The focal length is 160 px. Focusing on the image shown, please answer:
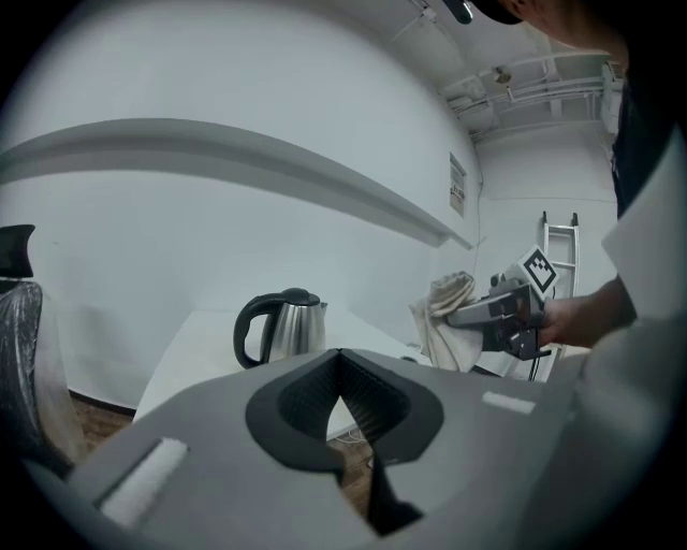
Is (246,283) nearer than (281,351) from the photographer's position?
No

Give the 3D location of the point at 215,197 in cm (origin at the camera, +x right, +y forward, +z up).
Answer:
(-49.4, 49.8, 29.8)

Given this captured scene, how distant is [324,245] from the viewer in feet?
2.530

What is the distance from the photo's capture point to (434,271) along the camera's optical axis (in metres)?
1.328

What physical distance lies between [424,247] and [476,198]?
1054 millimetres

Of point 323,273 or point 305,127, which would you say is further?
point 323,273

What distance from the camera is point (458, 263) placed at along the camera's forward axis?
1.411m

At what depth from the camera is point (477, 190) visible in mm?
1400

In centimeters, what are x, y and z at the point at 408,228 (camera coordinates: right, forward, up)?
(45.1, 105.3, 31.6)

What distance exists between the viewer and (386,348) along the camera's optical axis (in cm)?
55.8

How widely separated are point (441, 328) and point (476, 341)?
0.196ft

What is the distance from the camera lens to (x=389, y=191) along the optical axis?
758 mm

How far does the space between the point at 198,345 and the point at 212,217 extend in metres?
0.461

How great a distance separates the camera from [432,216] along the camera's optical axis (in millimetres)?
949

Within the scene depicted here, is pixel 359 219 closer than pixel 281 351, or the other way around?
pixel 281 351

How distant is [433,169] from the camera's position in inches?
35.78

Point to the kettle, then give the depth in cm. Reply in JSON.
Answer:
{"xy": [282, 329], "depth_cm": 28.6}

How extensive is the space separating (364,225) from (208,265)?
76.3 cm
